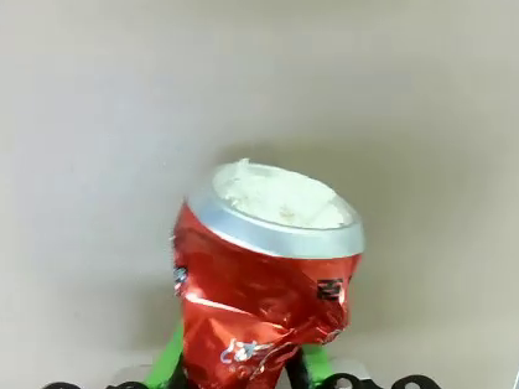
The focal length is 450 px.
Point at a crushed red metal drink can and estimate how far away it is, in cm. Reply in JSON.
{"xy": [261, 281], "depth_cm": 10.9}
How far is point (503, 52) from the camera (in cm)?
13.9
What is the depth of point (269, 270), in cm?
10.8
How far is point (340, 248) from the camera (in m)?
0.109
